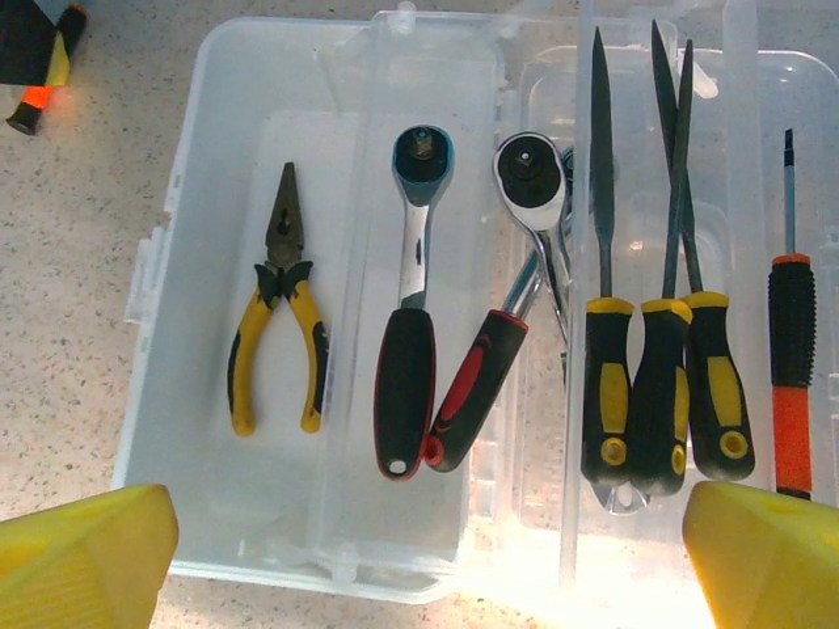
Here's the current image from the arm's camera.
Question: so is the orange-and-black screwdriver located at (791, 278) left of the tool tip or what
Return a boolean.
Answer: False

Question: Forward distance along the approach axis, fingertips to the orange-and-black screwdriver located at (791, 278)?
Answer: 9.4cm.

